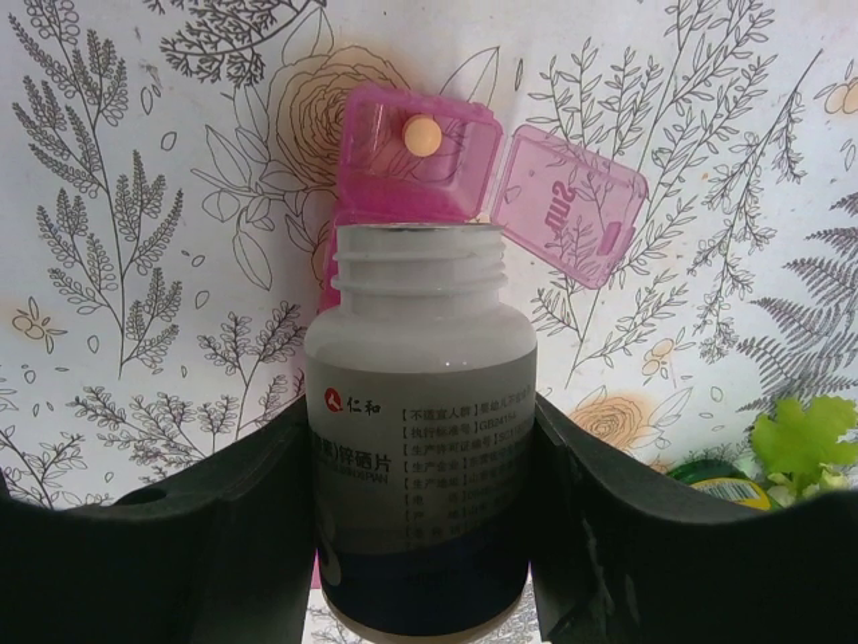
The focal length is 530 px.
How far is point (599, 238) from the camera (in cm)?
11.6
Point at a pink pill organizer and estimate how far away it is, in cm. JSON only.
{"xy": [567, 204], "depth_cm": 12.1}
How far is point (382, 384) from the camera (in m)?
0.093
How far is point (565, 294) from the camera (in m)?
0.190
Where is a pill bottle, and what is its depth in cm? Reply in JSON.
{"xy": [421, 365], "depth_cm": 9.2}
